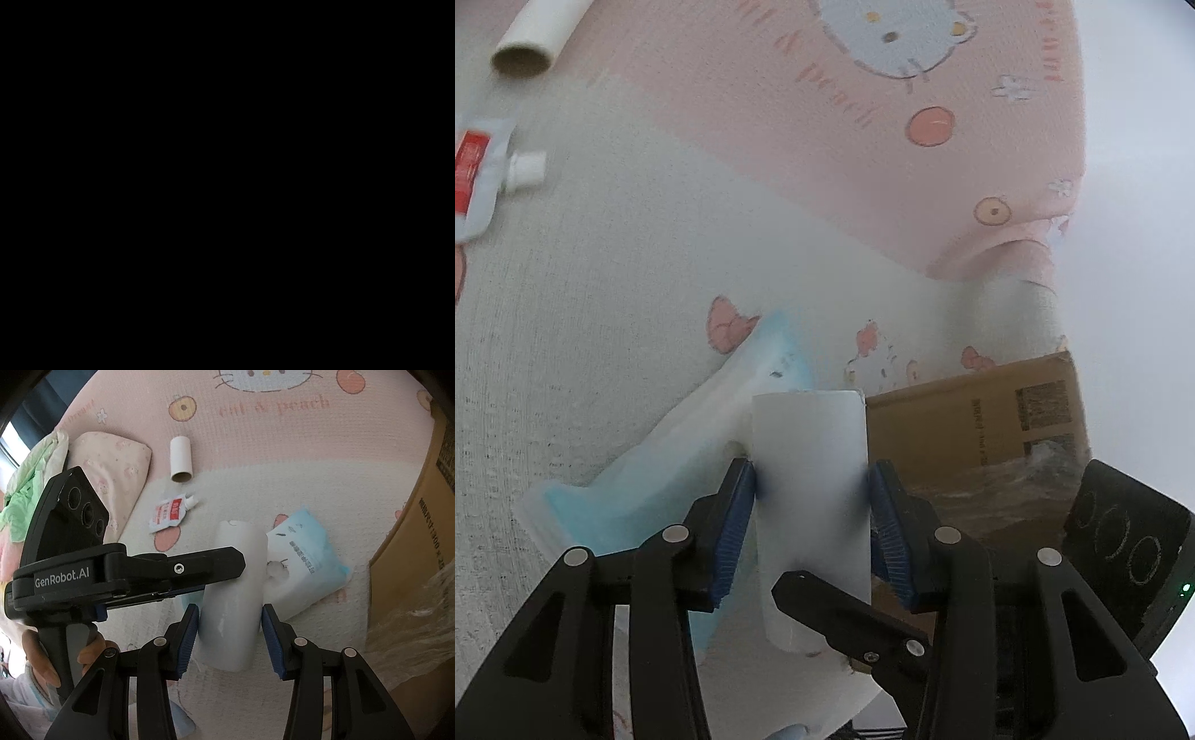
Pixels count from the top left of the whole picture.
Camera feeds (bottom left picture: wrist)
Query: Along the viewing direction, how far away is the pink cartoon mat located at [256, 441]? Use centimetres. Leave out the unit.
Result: 29.9
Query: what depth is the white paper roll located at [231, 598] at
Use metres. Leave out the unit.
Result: 0.113
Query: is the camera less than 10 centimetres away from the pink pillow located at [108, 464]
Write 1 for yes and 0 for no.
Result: 0
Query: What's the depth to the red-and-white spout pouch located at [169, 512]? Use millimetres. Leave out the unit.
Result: 312
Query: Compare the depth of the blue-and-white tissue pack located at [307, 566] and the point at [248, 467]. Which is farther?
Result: point at [248, 467]
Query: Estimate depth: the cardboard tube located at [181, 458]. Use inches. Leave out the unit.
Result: 12.7
